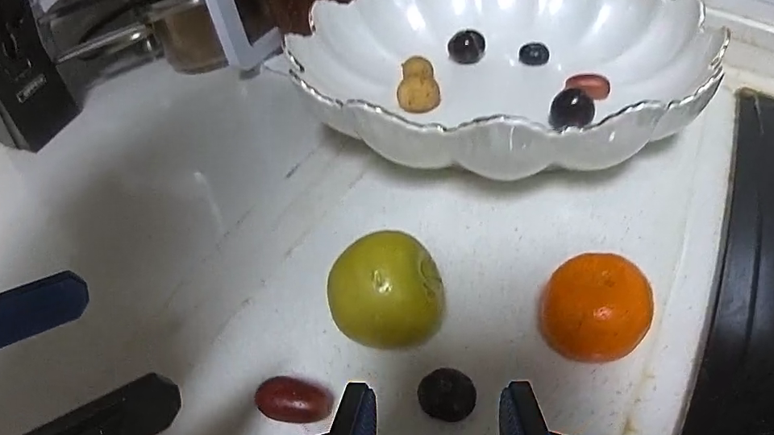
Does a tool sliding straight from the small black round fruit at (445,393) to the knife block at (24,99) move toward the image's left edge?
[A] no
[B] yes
B
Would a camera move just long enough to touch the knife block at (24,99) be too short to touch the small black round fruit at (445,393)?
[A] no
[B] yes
A
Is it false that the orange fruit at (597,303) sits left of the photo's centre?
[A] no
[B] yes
B
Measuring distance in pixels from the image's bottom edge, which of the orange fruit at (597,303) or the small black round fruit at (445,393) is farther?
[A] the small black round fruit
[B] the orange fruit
B
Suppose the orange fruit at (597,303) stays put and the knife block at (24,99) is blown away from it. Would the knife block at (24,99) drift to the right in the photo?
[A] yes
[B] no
B
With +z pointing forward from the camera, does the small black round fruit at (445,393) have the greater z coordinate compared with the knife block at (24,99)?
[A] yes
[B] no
B
